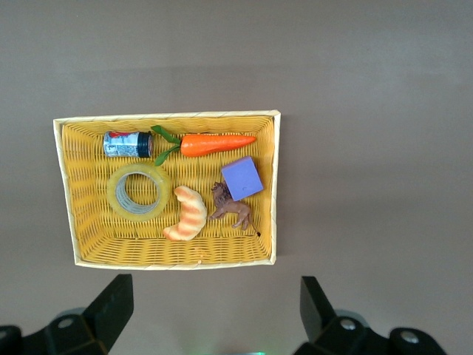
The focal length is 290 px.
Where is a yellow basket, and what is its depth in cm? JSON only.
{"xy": [109, 240], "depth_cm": 59.6}
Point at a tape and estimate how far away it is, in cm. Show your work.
Location: (137, 212)
Edge pixels: (106, 192), (170, 192)
Size in the image = 170 − 106 = 64 px
Physical size ≈ 11.6 cm
Depth = focal length × physical size ÷ size in the image = 290 × 11.6 ÷ 64 = 52.6 cm
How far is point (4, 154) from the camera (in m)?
0.559
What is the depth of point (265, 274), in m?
0.634
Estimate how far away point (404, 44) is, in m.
0.542
